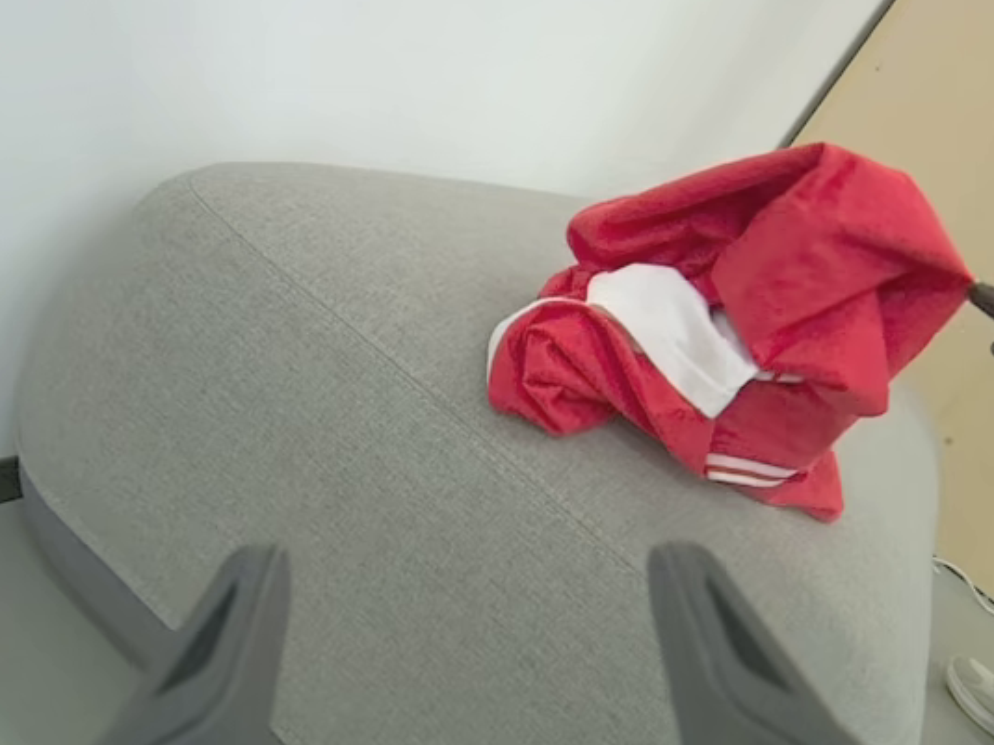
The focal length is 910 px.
(1) can you tell me if the grey cushion at 253,404 is down or up from the clothing in the picture?
Solution: down
(2) Move the grey cushion at 253,404, not the camera: which way, horizontally, gets it centred in the image?
Solution: right
(3) Find the grey cushion at 253,404 in the image. Is the clothing to the right or left of it?
Solution: right
